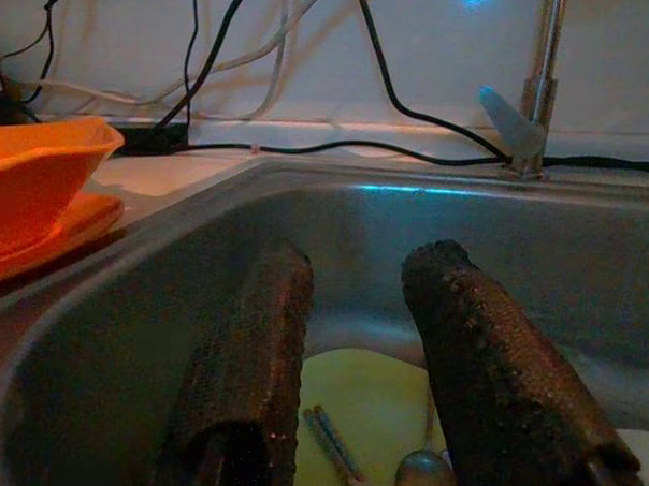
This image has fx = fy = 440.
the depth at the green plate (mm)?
From the lens, the green plate is about 371 mm away.
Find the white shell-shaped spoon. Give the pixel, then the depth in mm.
I don't see a white shell-shaped spoon.
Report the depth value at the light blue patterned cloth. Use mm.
This photo doesn't show any light blue patterned cloth.
